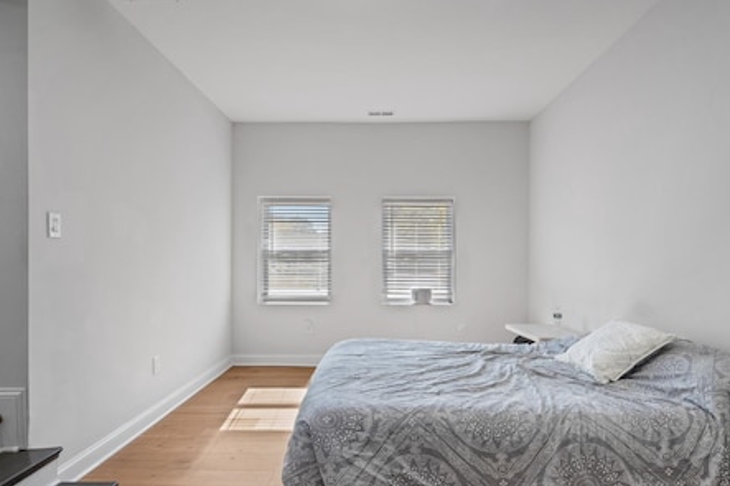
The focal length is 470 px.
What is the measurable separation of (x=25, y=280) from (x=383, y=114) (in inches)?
146

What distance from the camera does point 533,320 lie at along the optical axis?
5132 mm

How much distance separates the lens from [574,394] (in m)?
2.04

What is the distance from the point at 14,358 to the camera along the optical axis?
227 centimetres

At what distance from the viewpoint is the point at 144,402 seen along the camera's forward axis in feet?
11.0

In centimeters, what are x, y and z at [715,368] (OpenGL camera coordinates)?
(147, -53, -193)

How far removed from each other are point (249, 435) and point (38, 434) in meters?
1.29

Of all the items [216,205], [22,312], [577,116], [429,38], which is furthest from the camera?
[216,205]

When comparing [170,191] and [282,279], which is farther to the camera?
[282,279]

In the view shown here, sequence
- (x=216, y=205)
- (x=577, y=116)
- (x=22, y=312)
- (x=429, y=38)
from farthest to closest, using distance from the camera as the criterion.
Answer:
(x=216, y=205)
(x=577, y=116)
(x=429, y=38)
(x=22, y=312)

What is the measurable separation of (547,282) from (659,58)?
2.38 meters

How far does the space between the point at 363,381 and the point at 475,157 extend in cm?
378

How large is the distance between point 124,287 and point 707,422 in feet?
10.6

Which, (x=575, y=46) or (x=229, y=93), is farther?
(x=229, y=93)

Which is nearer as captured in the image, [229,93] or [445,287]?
[229,93]

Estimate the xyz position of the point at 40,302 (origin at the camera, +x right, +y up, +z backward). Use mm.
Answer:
(-1606, -299, -2360)

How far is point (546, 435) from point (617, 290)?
6.57 feet

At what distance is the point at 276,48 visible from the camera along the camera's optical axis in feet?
11.9

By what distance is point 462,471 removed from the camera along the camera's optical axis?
1696mm

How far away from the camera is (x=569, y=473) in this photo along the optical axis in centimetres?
169

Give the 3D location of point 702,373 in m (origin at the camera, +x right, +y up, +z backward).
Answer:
(1.43, -0.55, -1.95)

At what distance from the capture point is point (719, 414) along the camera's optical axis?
1.75 meters

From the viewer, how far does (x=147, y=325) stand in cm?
345
